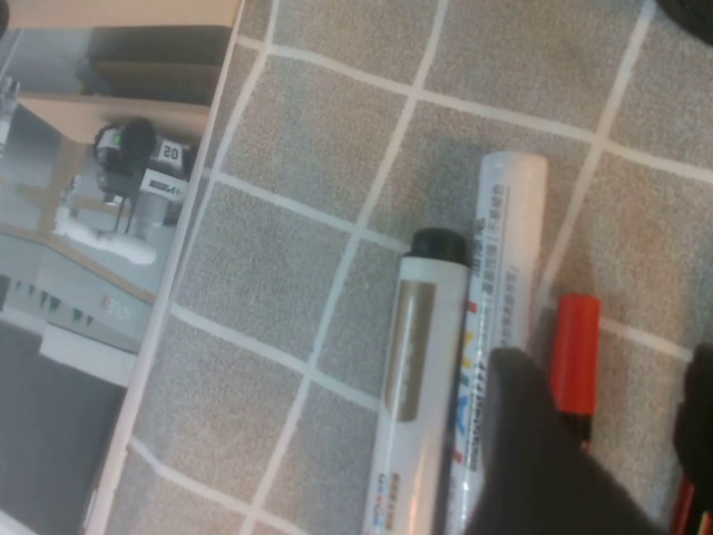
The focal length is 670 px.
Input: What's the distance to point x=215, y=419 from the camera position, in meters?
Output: Point x=215, y=419 appears at a camera distance of 0.178 meters.
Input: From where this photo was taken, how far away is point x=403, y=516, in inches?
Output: The distance between the lens and point x=403, y=516 is 5.9 inches.
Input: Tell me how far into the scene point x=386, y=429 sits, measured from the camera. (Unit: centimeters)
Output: Relative to the camera, point x=386, y=429 sits at a depth of 15.3 centimeters.
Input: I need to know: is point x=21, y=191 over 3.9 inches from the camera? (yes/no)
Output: yes
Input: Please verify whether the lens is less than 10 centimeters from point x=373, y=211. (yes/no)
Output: no
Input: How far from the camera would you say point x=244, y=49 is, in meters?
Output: In this image, the depth of point x=244, y=49 is roughly 0.188 meters.
